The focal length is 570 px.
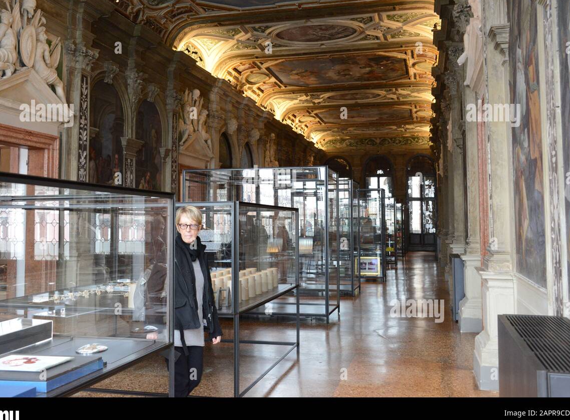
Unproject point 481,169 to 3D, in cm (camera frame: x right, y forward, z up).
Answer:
(232, 687, 48)

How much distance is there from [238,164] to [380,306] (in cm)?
1033

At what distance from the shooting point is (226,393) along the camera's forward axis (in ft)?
17.6

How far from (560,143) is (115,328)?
2612mm

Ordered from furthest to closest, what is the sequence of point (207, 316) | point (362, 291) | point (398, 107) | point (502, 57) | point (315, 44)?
point (398, 107), point (315, 44), point (362, 291), point (502, 57), point (207, 316)

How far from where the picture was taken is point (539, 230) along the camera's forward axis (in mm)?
4057

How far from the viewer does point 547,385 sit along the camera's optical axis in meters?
1.99

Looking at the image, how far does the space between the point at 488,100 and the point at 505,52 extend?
1.68 feet

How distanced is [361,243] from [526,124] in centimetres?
1180

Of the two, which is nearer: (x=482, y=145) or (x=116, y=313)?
(x=116, y=313)

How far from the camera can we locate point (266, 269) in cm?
666

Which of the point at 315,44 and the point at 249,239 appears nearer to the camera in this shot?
the point at 249,239

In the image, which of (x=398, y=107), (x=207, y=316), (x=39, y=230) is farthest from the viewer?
(x=398, y=107)

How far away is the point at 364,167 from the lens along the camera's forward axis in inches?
1349

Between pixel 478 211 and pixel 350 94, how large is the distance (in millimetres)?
15372

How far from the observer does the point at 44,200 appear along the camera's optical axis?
116 inches

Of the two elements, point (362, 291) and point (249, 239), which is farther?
point (362, 291)

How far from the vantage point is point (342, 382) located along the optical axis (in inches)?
227

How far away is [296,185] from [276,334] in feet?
8.92

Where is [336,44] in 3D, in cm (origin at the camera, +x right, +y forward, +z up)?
(152, 1692, 486)

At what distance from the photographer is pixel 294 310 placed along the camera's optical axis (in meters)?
9.77

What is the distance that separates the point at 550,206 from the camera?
345 centimetres

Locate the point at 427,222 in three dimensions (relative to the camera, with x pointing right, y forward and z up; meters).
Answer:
(8.34, 33.85, -0.73)
